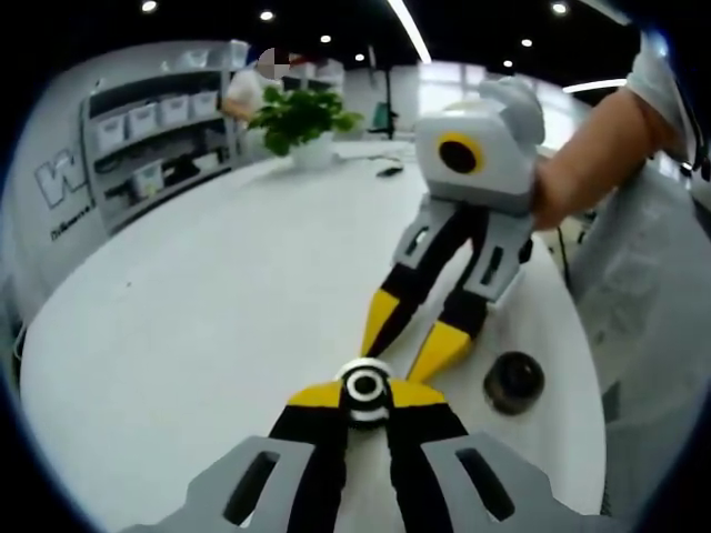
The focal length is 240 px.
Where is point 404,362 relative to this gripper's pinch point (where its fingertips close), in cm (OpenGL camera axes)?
(2.6, -0.4, -3.8)

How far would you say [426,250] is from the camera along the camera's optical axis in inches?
6.15

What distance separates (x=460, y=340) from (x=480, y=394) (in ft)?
0.170

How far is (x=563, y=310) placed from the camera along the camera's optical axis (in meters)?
0.174

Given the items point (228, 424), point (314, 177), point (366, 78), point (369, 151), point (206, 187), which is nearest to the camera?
point (228, 424)

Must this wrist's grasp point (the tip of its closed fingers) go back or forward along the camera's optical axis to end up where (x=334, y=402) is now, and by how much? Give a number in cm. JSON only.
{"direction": "back", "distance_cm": 3.0}

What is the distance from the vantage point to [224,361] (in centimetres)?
15.3

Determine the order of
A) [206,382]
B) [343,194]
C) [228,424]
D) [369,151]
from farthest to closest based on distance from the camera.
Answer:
[369,151], [343,194], [206,382], [228,424]

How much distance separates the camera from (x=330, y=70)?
299.3cm

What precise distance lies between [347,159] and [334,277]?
75.6 centimetres

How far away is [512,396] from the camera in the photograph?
10.4 cm

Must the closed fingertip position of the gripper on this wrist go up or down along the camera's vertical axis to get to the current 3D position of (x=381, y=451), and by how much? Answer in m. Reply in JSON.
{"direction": "down", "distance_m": 0.041}

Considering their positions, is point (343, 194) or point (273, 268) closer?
point (273, 268)

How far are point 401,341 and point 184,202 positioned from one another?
0.820 metres

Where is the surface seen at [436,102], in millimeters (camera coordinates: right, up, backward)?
(1445, 3318, -3570)

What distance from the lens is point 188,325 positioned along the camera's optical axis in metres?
0.181

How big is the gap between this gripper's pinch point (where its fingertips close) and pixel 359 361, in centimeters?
2.2

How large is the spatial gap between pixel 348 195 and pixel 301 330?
33.5cm

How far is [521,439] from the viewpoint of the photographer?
93 mm

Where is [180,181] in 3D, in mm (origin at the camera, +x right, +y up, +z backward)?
(-1599, 805, -1513)

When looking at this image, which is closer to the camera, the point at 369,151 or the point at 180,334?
the point at 180,334

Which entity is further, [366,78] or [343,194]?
[366,78]

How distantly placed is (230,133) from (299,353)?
2486 mm

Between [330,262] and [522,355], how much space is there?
0.206 metres

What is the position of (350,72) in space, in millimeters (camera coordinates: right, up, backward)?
(-229, 4009, -3473)

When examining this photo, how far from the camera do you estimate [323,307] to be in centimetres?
20.2

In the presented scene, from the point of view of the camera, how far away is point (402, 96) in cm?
367.2
